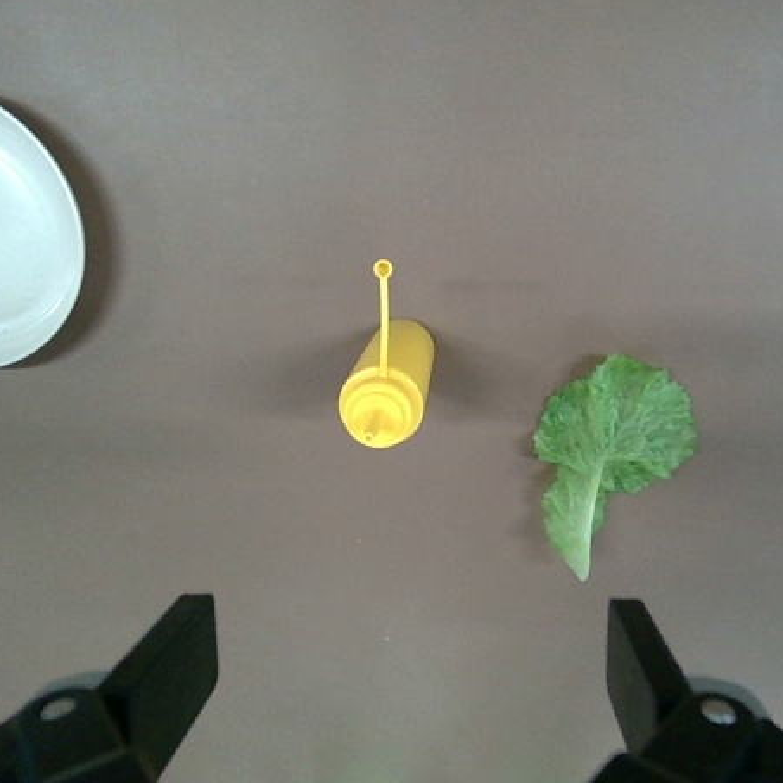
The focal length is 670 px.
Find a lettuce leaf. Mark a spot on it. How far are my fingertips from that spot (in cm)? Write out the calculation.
Where the fingertips would meet: at (418, 614), depth ≈ 16.4 cm
Lettuce leaf: at (617, 429), depth ≈ 50.5 cm
Ahead = object depth − fingertip depth = 50.5 − 16.4 = 34.1 cm
Right of the fingertips ≈ 12.8 cm
Down from the fingertips ≈ -1.6 cm
Distance = √(ahead² + right² + down²) = √(34.1² + 12.8² + (-1.6)²) = 36.5 cm
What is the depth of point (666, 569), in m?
0.560
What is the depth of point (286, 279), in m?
0.492
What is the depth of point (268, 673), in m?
0.587
